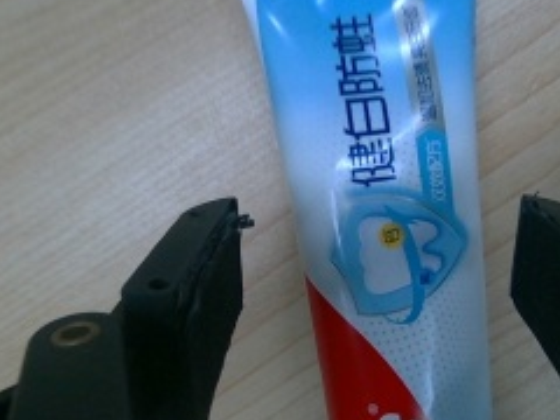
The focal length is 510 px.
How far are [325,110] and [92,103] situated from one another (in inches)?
2.74

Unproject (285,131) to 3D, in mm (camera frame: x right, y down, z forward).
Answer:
(2, -18, 119)

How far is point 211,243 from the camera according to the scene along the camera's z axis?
87 mm

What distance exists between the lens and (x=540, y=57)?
0.407 ft

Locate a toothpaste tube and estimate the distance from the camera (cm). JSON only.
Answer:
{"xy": [393, 204], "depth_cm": 11.1}

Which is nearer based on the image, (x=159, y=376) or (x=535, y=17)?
(x=159, y=376)

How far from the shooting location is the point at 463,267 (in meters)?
0.113

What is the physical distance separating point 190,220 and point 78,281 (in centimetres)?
7.5

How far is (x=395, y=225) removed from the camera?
111 millimetres

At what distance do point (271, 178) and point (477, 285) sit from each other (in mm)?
60

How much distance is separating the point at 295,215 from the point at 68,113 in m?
0.075

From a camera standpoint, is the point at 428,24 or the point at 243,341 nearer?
the point at 428,24

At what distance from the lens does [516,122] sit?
12.7cm

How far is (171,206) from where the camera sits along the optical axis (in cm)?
14.5

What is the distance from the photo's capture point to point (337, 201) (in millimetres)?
113

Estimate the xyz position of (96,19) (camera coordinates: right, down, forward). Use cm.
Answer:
(-5.0, -5.2, 14.2)

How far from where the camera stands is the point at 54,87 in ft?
0.482

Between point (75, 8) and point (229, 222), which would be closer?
point (229, 222)
